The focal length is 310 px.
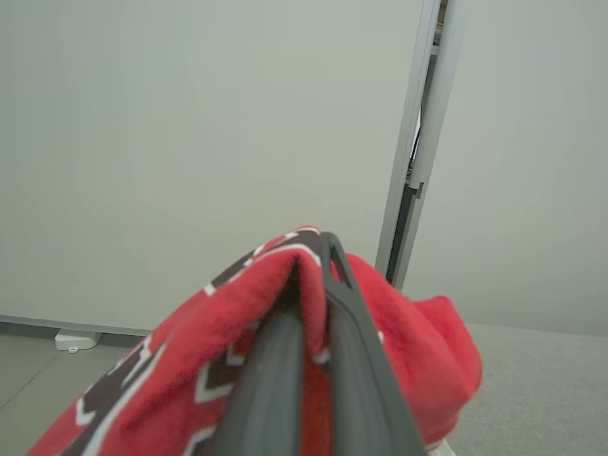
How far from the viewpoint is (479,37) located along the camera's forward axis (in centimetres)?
52.4

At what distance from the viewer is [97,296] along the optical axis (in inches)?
29.76

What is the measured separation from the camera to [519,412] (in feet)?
0.956

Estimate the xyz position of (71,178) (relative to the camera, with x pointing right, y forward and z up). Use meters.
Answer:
(-0.479, 0.650, 0.102)

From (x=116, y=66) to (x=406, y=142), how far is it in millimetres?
560

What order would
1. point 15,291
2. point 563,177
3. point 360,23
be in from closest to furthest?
point 360,23 → point 563,177 → point 15,291

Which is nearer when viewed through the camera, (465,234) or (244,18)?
(244,18)

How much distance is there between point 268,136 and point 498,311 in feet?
2.250

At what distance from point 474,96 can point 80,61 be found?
73.1 cm

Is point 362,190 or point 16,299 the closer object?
point 362,190

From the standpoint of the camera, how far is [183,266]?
28.29 inches

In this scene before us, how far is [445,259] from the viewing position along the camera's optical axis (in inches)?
27.32

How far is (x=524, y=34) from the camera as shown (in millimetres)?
516

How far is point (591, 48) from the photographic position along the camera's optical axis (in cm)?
51.4

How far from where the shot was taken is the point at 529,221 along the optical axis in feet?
2.122

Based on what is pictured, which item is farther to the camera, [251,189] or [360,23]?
[251,189]

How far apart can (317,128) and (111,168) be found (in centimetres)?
42.4

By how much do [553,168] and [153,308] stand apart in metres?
0.945

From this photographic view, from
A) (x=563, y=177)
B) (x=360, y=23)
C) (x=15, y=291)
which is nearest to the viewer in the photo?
(x=360, y=23)

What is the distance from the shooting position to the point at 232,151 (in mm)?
620

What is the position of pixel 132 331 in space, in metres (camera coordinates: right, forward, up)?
(-0.428, 0.789, -0.259)

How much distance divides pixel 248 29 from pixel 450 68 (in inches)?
14.59

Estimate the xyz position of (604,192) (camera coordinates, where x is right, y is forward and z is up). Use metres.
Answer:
(0.645, 0.612, 0.075)
